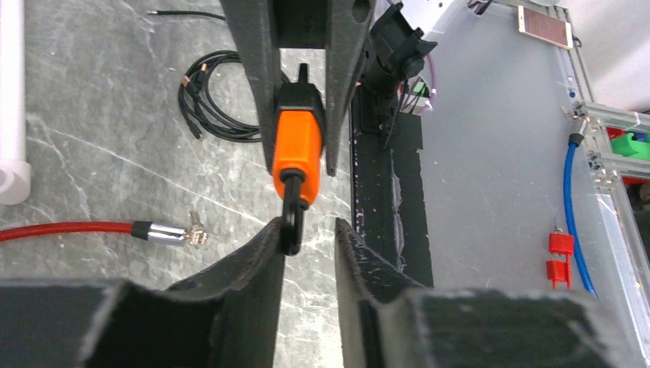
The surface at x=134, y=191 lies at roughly 426 mm from the camera.
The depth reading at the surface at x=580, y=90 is 737 mm.
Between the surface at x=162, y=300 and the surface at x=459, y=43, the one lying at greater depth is the surface at x=459, y=43.
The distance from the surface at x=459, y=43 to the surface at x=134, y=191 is 655 mm.
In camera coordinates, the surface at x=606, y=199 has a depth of 647 mm.
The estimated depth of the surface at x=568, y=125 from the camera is 686 mm.
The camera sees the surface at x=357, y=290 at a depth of 73 mm.
